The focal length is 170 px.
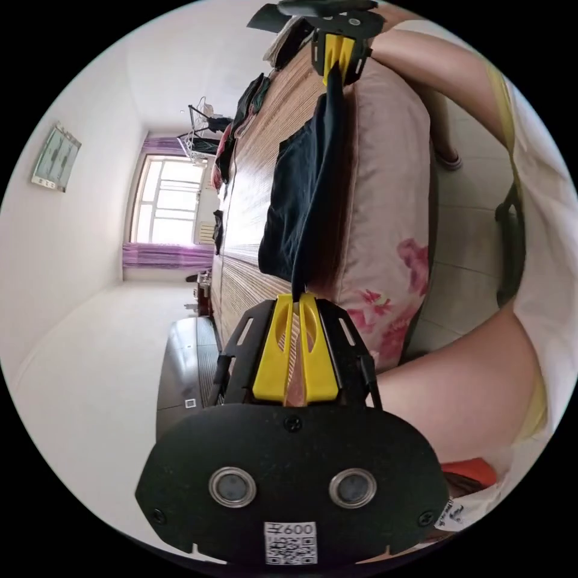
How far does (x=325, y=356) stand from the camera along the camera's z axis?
0.255 feet

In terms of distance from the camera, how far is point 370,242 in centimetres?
24.9

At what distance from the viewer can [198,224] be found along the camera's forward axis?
3.882m

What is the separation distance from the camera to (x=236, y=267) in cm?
87.9

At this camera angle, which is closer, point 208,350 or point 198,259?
point 208,350

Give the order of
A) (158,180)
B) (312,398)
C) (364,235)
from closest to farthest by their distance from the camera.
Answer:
(312,398)
(364,235)
(158,180)

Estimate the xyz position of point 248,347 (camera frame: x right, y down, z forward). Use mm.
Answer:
(-22, 26, 81)

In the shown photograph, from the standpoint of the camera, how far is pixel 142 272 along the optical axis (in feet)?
10.848

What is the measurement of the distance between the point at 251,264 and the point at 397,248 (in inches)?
21.20

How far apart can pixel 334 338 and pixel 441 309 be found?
0.855m

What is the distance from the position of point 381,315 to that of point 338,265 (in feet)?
0.392

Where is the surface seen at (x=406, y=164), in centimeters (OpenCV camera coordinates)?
(20.2, -23.0, 20.5)

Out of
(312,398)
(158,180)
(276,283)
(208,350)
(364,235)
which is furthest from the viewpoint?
(158,180)

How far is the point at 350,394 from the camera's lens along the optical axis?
0.060 m

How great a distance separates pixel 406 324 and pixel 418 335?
0.594 meters

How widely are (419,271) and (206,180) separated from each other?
5.202 metres

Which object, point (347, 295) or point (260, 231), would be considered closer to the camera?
point (347, 295)

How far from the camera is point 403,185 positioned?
21.7cm

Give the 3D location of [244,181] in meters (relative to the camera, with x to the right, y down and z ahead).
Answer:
(-0.269, -0.636, 0.808)

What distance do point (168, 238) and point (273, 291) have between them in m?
4.719

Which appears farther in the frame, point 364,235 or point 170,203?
point 170,203

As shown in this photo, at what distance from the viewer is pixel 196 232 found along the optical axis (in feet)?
12.806

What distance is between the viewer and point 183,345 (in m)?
1.706
